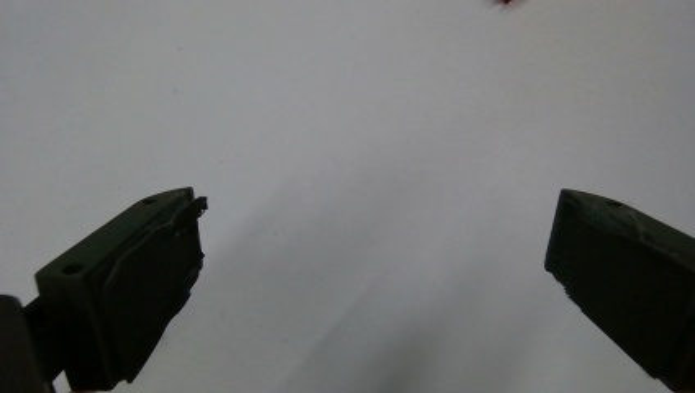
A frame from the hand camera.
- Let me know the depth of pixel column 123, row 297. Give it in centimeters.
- Approximately 6.3 centimeters.
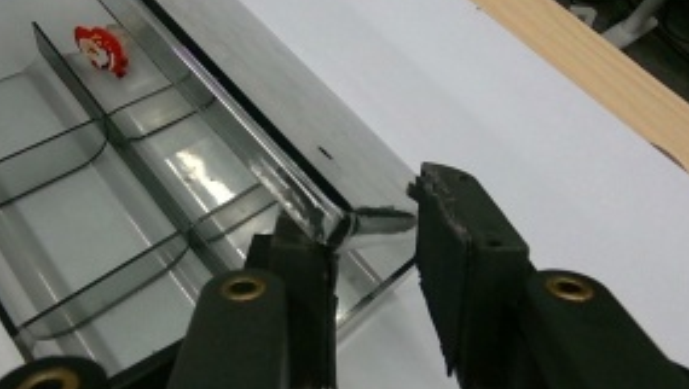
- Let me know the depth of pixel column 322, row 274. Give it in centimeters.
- Approximately 8.0 centimeters.
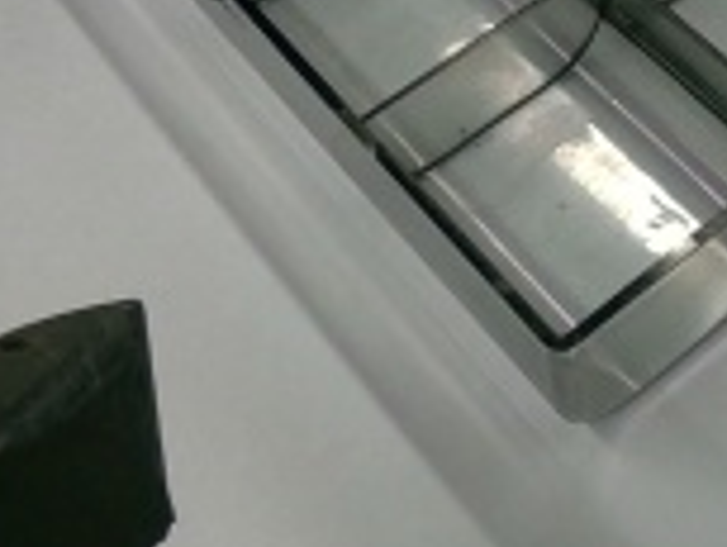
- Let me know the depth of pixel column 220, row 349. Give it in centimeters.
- Approximately 19.6 centimeters.
